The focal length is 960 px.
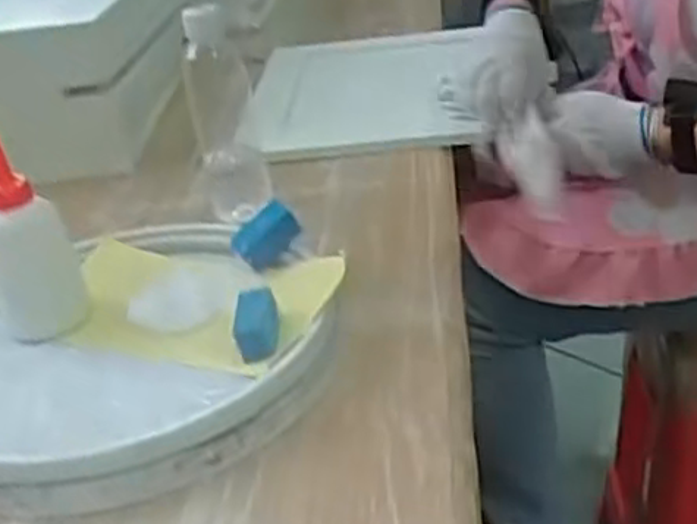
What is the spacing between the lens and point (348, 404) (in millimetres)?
600

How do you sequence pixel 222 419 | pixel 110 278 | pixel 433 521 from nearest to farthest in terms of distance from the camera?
1. pixel 433 521
2. pixel 222 419
3. pixel 110 278

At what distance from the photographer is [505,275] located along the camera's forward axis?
3.055 feet

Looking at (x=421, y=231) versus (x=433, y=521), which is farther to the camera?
(x=421, y=231)

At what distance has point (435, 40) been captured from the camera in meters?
1.199

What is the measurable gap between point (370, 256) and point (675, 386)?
0.490 m

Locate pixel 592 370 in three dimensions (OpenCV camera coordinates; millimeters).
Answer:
(468, 209, 1835)

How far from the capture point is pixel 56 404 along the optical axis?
24.60 inches

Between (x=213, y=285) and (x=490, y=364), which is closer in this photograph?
(x=213, y=285)

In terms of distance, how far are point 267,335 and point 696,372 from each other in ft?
2.107

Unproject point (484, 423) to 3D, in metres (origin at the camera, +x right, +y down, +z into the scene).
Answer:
(0.144, 0.170, 1.010)

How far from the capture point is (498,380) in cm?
99.8

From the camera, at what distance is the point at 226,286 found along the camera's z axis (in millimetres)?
737

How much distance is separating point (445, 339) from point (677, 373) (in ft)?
1.753

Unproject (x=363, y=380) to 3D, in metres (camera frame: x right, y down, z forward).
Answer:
(0.009, 0.076, 0.618)

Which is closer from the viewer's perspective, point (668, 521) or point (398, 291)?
point (398, 291)

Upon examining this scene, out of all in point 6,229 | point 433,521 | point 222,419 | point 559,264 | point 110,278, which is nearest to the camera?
point 433,521

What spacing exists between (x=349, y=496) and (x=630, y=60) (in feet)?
2.071

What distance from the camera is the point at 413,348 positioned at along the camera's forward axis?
645 millimetres

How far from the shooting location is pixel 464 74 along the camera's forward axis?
39.53 inches

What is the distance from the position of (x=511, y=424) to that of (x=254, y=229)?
1.468 feet

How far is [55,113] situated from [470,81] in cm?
42.8

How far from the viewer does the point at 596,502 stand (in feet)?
4.891
